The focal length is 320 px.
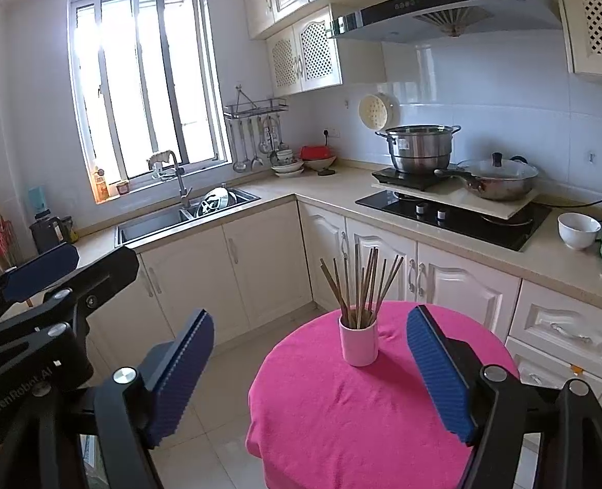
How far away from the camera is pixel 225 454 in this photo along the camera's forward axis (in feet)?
3.60

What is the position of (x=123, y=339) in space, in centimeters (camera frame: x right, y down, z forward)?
(-88.6, 48.6, 136.4)

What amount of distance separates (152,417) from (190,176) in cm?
196.1

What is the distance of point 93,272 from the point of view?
0.12 meters

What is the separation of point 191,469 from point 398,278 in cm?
117.7

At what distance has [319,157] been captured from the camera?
2058mm

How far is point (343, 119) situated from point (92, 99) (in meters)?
1.64

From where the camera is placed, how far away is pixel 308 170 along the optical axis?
211.2cm

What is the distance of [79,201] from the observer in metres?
1.53

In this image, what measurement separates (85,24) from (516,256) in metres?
2.48

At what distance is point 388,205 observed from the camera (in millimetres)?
1271

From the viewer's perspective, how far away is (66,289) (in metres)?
0.10

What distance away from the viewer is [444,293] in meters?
1.01

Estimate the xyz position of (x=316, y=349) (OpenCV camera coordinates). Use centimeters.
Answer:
(3.6, 24.8, 72.5)

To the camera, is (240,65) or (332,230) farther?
(240,65)

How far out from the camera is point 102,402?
6.6cm

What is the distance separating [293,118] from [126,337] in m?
1.74

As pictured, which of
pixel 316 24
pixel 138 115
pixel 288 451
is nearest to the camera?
pixel 288 451

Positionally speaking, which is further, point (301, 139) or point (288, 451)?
point (301, 139)

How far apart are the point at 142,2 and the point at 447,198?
6.982 ft

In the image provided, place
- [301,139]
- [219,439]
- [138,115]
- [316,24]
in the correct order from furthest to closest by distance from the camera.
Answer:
[301,139], [138,115], [316,24], [219,439]

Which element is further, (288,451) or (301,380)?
(301,380)

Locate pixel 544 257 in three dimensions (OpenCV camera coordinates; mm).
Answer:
(700, 47, 720)
